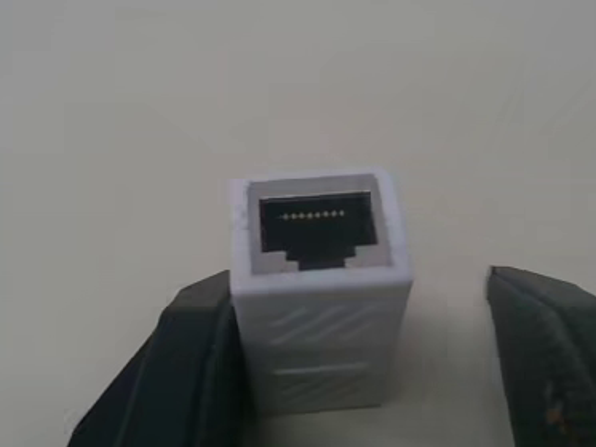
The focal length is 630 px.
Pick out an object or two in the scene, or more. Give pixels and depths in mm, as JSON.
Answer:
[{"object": "white coupler", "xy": [320, 265], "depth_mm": 78}]

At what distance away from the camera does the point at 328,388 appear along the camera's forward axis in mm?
88

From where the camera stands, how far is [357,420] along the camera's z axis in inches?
3.69

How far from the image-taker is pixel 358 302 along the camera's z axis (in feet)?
0.249

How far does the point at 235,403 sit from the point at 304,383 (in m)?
0.010

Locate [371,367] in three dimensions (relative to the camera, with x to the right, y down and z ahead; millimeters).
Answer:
(10, 20, 85)

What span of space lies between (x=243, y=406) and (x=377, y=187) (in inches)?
1.48

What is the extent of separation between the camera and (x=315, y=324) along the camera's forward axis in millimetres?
79

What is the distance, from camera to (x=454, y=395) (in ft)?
0.312

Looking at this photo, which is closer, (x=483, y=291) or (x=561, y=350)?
(x=561, y=350)

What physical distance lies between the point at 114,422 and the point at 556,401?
4.9cm

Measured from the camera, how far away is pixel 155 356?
0.234ft

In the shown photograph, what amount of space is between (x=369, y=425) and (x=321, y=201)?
36mm

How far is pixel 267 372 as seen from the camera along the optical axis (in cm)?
8.6

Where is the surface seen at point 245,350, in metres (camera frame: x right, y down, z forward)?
(-0.007, 0.017, 0.083)

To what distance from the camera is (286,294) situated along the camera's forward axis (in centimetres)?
7.6

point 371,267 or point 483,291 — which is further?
point 483,291
